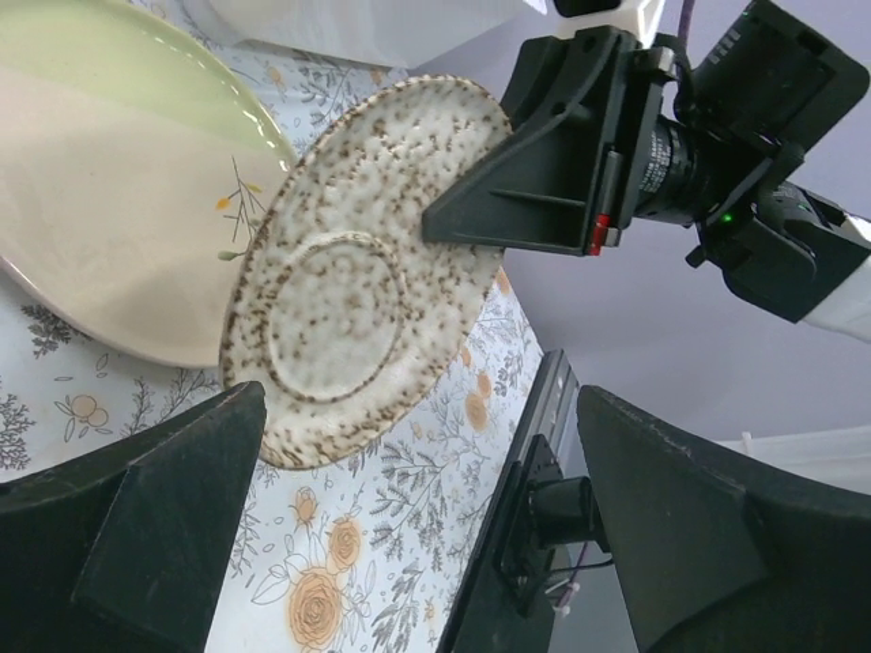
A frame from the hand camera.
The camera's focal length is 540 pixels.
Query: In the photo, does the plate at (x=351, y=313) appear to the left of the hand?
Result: Yes
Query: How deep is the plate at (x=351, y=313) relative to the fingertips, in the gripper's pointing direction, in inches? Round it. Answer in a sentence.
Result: The remaining forward travel before the fingers are even with the plate at (x=351, y=313) is 2 inches.
